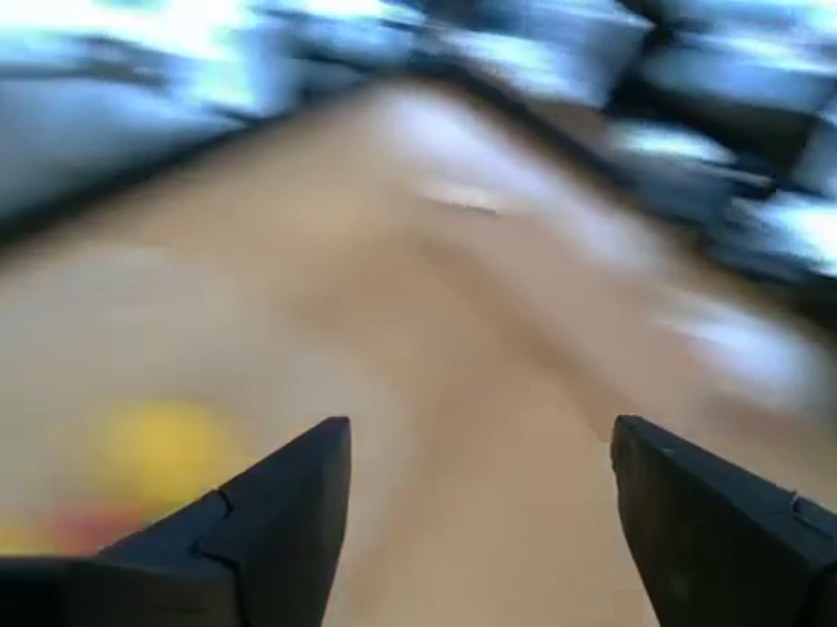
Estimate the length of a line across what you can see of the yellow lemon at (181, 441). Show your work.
Actual size ≈ 5.4 cm
Edge pixels: (113, 480), (227, 416)
Size in the image = √((227 - 113)² + (480 - 416)²) = 131 px
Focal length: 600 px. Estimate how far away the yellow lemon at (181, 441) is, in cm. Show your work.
Depth = focal length × actual size / size in the image = 600 × 5.4 / 131 = 24.7 cm
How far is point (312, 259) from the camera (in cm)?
37.1
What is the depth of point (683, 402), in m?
0.405
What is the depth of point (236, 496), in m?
0.072
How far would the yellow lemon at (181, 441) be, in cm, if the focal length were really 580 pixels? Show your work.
Depth = focal length × actual size / size in the image = 580 × 5.4 / 131 = 23.9 cm
